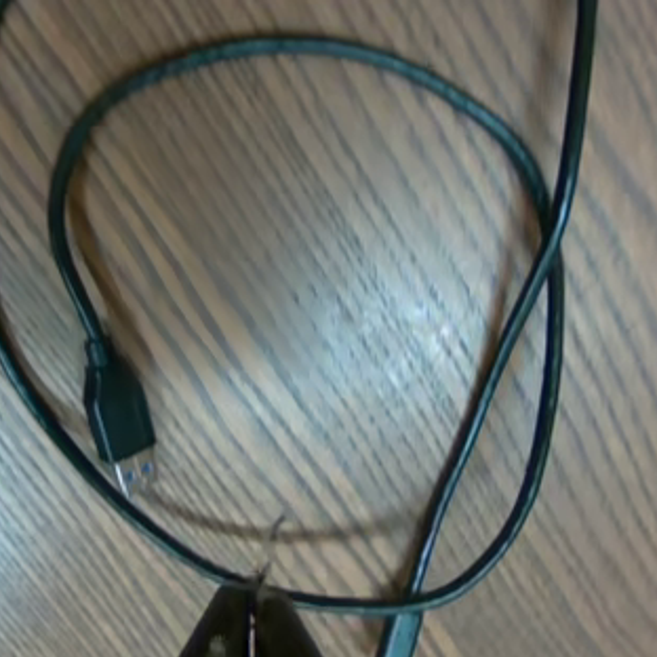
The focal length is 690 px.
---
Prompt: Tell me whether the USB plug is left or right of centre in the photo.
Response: Left

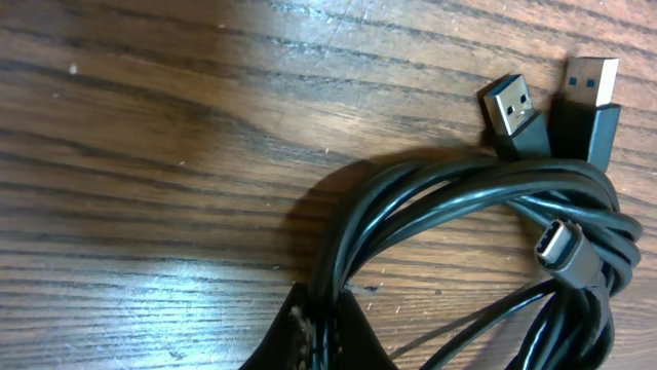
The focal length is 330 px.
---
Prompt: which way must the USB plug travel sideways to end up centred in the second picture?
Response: Left

